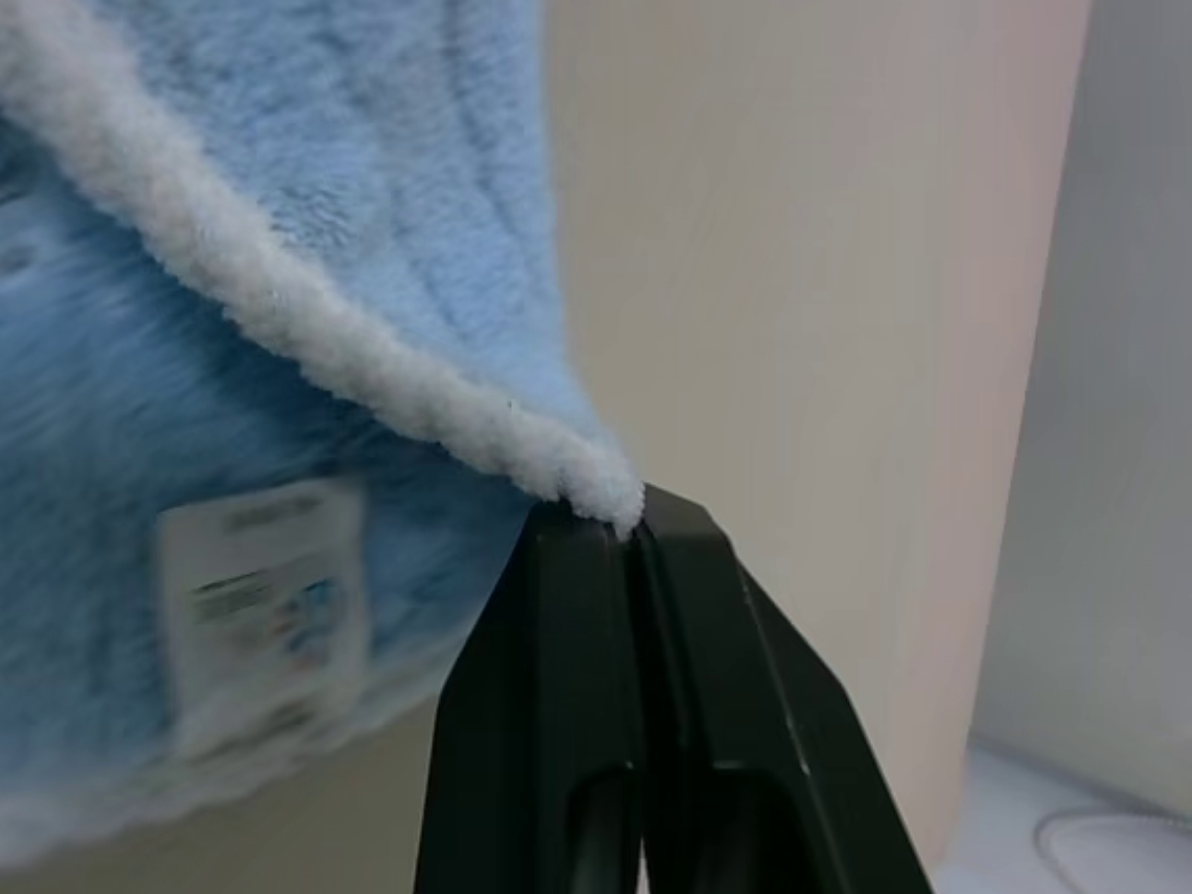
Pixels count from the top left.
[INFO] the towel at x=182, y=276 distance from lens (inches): 2.7
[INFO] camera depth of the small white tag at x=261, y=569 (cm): 8.1
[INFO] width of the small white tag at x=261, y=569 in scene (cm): 2.1
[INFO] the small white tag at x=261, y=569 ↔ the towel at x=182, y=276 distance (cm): 3.0
